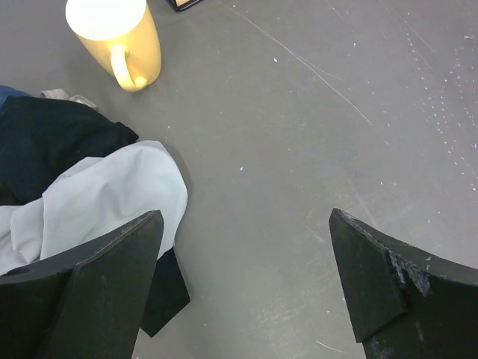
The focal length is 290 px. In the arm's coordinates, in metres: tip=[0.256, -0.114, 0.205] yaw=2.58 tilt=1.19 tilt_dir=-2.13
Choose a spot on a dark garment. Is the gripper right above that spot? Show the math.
Dark garment: pixel (53, 141)
Spot straight below the gripper: (246, 249)
Error right in the image ≈ -0.188 m
Error up in the image ≈ 0.093 m
Image right, in the arm's axes = (cos(yaw), sin(yaw)) = (cos(2.58), sin(2.58)) = (-0.846, 0.533)
Image up, in the arm's axes = (-sin(yaw), cos(yaw)) = (-0.533, -0.846)
Move = error right × image right + error up × image up = -0.188 × (-0.846, 0.533) + 0.093 × (-0.533, -0.846) = (0.109, -0.179) m
New position = tip + move = (0.256, -0.114) + (0.109, -0.179) = (0.365, -0.293) m
Length of the move = √(0.109² + (-0.179)²) = 0.210 m
Lined up (within 0.02 m)? 0.210 ≥ 0.02, so no
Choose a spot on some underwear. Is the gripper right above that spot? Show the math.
Underwear: pixel (112, 191)
Spot straight below the gripper: (246, 249)
Error right in the image ≈ -0.131 m
Error up in the image ≈ 0.049 m
Image right, in the arm's axes = (cos(yaw), sin(yaw)) = (cos(2.58), sin(2.58)) = (-0.846, 0.533)
Image up, in the arm's axes = (-sin(yaw), cos(yaw)) = (-0.533, -0.846)
Move = error right × image right + error up × image up = -0.131 × (-0.846, 0.533) + 0.049 × (-0.533, -0.846) = (0.085, -0.111) m
New position = tip + move = (0.256, -0.114) + (0.085, -0.111) = (0.341, -0.225) m
Length of the move = √(0.085² + (-0.111)²) = 0.140 m
Lined up (within 0.02 m)? 0.140 ≥ 0.02, so no
